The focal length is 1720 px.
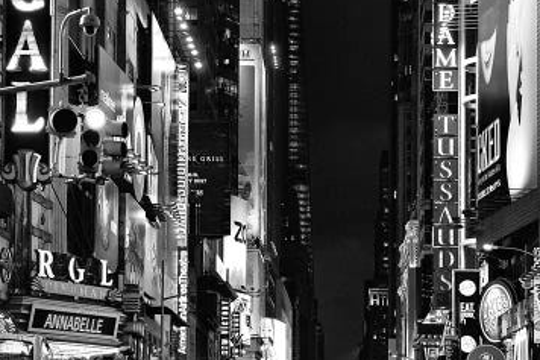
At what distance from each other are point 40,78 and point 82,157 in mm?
33233

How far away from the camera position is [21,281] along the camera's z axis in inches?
2730

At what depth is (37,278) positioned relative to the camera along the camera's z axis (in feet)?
210

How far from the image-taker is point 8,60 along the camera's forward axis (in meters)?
60.7

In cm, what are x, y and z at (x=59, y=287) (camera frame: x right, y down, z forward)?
(-803, 412, 6566)

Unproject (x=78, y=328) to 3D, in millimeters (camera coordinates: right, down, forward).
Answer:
(-5482, 4245, 49079)

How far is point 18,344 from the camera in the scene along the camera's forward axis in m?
37.3

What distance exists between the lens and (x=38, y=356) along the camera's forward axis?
3764cm

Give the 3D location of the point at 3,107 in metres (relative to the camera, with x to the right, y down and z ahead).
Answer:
(-10.13, -2.77, 65.23)

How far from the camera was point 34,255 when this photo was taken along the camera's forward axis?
7408 cm

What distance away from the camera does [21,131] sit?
64.9 metres

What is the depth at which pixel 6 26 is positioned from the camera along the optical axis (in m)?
60.8

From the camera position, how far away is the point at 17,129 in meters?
64.9
